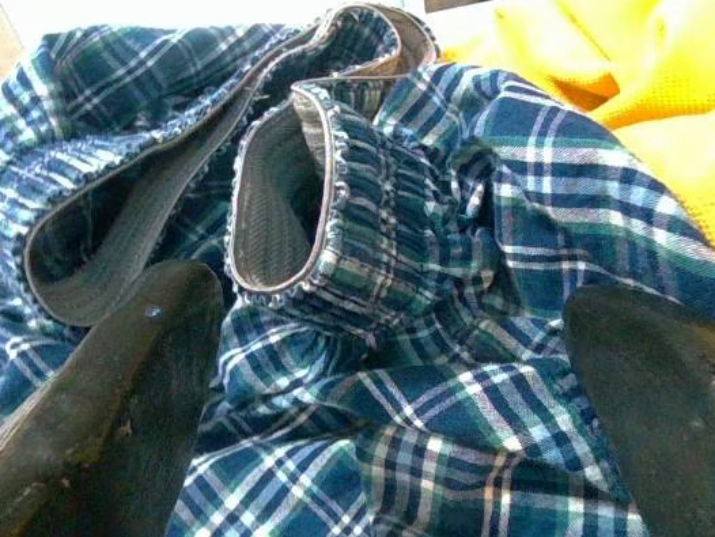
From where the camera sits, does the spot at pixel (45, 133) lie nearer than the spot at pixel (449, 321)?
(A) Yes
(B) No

(B)

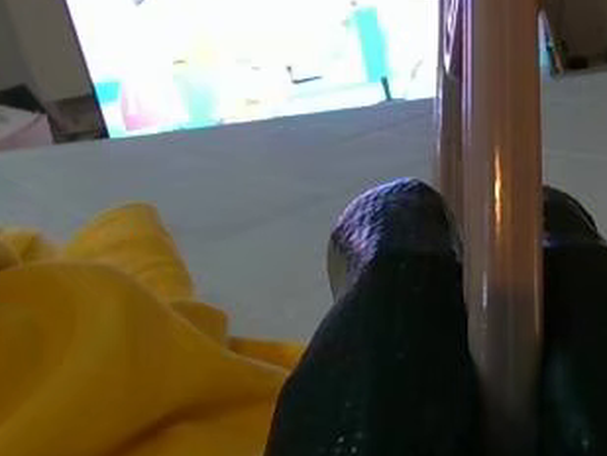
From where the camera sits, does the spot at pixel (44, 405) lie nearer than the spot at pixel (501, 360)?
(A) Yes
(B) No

(B)

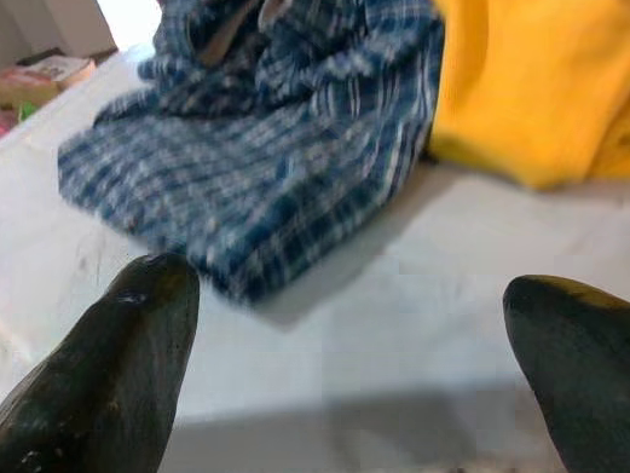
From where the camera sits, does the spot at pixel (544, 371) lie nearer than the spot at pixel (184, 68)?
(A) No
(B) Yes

(B)

